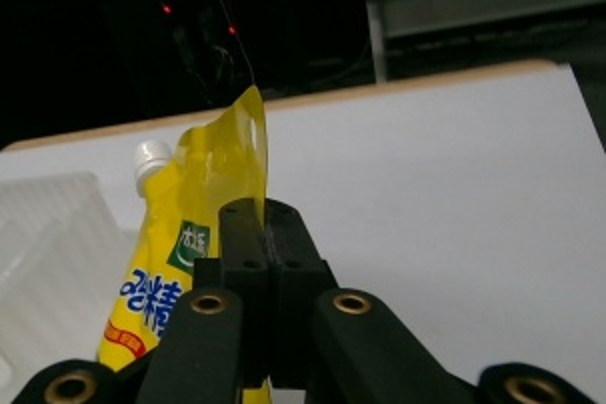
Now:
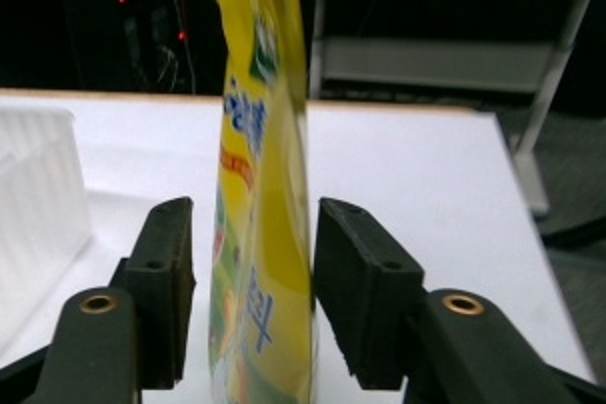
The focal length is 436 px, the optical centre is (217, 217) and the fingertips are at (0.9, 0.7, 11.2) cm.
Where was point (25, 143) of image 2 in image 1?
[65, 205]
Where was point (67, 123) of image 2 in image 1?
[92, 183]
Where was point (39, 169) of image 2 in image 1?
[81, 224]
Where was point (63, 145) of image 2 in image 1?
[95, 201]
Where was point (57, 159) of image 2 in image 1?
[95, 212]
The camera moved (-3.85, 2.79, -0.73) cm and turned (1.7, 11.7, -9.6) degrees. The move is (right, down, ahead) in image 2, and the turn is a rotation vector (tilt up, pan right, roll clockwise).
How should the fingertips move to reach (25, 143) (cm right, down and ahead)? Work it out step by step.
Same point in image 1: (65, 205)
Lens distortion: small
Corrected for the turn = (65, 205) rotated by (-1.7, -11.7, 9.6) degrees = (-40, 182)
Parallax in x = -40 - 25 = -65 px
Pixels from centre = -40 - 217 = -257 px
Depth = (focal length * move right - pixels from centre * move ahead) / parallax = (436 * (-3.85) - (-257) * (-0.73)) / (-65) = (-1678.6 - 187.61) / (-65) = -1866.21 / (-65) = 28.7 cm
Right of the camera: about -12.8 cm
Down from the camera: about -5.0 cm
Offset = (right, down, depth) - fingertips = (-12.8, -5.0, 28.7) - (0.9, 0.7, 11.2) = (-13.7, -5.7, 17.5) cm
Between the fingers? no
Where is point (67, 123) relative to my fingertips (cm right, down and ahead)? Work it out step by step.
Same point in image 1: (92, 183)
Lens distortion: small
Corrected for the turn = (92, 183) rotated by (-1.7, -11.7, 9.6) degrees = (-4, 164)
Parallax in x = -4 - 67 = -71 px
Pixels from centre = -4 - 217 = -221 px
Depth = (focal length * move right - pixels from centre * move ahead) / parallax = (436 * (-3.85) - (-221) * (-0.73)) / (-71) = (-1678.6 - 161.33) / (-71) = -1839.93 / (-71) = 25.9 cm
Right of the camera = (x - centre x) * depth / focal length = (67 - 217) * 25.9 / 436 = -8.9 cm
Down from the camera = (y - centre y) * depth / focal length = (123 - 217) * 25.9 / 436 = -5.6 cm
Offset = (right, down, depth) - fingertips = (-8.9, -5.6, 25.9) - (0.9, 0.7, 11.2) = (-9.8, -6.3, 14.7) cm
Between the fingers? no
